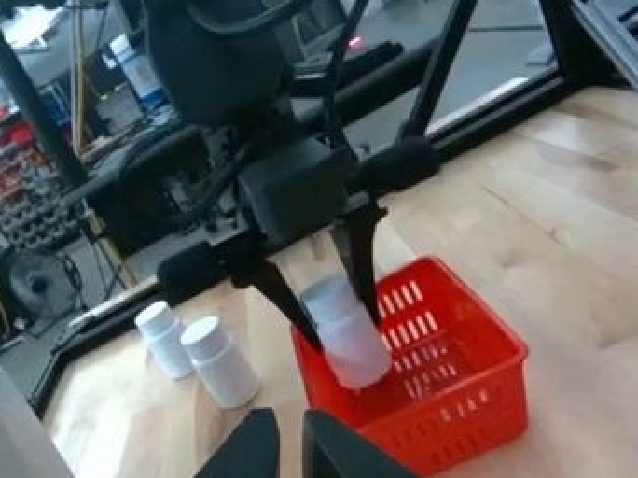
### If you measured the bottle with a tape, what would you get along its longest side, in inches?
Approx. 3.1 in.

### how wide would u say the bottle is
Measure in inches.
Approx. 1.4 in.

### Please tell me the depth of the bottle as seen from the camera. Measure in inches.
Approx. 15.7 in.

